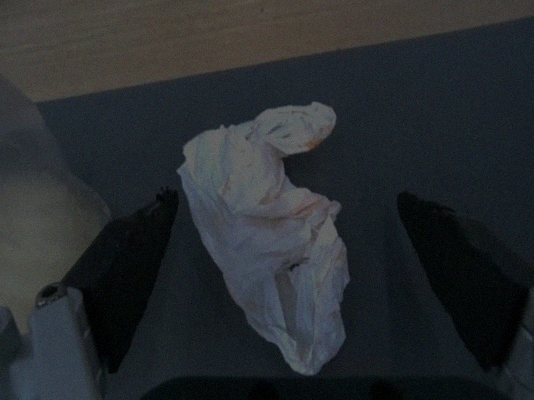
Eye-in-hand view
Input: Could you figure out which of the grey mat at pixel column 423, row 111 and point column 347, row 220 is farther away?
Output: grey mat at pixel column 423, row 111
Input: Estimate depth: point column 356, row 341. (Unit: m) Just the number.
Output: 0.108
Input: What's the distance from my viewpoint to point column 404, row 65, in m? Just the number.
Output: 0.169
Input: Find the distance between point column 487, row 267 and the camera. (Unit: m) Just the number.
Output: 0.077
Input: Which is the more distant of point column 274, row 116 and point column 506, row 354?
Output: point column 274, row 116
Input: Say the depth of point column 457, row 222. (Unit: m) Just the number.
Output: 0.090
